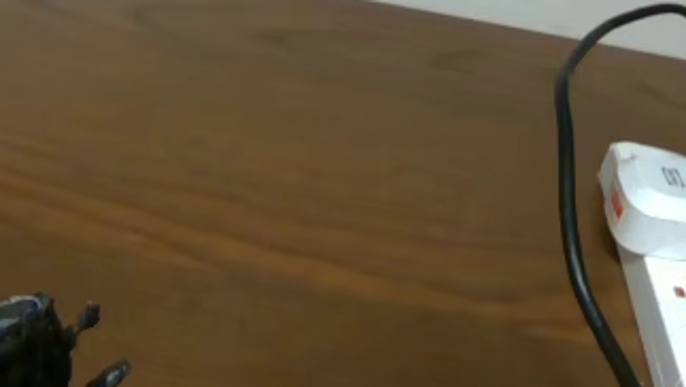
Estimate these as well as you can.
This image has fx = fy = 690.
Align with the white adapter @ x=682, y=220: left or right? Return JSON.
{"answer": "right"}
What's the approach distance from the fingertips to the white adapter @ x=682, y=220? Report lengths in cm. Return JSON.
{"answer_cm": 22}
